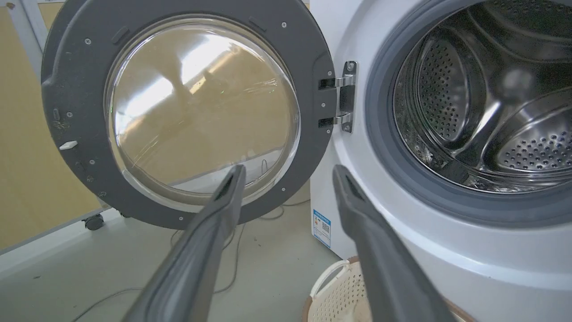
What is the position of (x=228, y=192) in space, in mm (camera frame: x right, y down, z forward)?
(-24, 14, 93)

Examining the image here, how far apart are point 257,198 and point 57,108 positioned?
341 millimetres

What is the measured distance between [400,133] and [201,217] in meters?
0.47

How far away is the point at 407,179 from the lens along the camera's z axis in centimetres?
40.8

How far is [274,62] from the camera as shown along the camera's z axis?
345mm

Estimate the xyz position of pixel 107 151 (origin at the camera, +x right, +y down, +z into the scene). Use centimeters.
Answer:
(-27.6, -1.4, 33.3)

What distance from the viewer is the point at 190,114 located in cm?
34.1

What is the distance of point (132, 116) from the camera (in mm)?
325

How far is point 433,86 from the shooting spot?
2.129ft

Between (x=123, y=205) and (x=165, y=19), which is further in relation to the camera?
(x=123, y=205)

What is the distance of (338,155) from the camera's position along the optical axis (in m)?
0.50

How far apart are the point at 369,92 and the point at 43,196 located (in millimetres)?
1094

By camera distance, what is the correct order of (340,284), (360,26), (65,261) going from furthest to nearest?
(65,261), (340,284), (360,26)

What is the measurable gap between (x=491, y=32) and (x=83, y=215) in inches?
56.61

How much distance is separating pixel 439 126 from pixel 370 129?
1.296 feet

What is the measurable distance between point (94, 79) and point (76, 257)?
77.8 centimetres

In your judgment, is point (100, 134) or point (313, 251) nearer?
point (100, 134)

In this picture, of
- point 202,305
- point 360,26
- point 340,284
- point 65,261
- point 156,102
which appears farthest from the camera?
point 65,261

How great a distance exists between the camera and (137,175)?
357mm

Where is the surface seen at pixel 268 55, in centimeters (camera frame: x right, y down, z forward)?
(-2.5, -16.3, 33.9)

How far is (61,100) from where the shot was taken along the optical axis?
0.29m

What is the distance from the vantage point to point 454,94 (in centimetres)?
61.0
